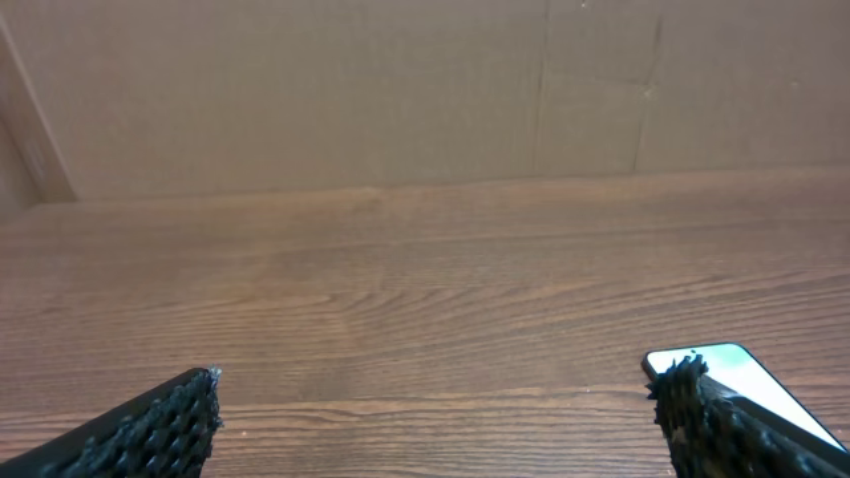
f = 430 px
Robot, is the phone under 70cm from your finger tips? -> Yes
